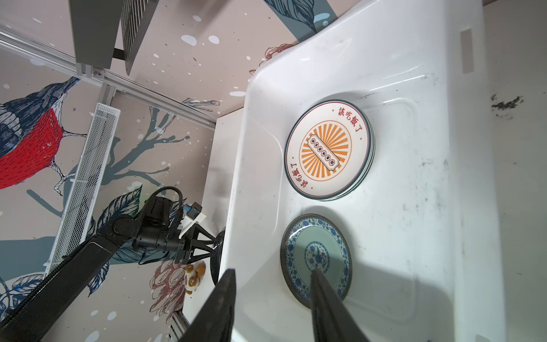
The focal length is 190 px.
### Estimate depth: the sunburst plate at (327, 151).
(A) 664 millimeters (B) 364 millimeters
(B) 364 millimeters

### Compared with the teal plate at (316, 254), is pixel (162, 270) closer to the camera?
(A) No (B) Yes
(A) No

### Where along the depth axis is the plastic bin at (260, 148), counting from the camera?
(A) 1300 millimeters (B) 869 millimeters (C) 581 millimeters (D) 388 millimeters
(D) 388 millimeters

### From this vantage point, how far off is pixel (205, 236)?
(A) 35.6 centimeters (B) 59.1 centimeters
(B) 59.1 centimeters

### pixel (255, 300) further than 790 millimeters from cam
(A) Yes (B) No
(B) No

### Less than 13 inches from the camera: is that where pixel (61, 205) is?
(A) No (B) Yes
(A) No

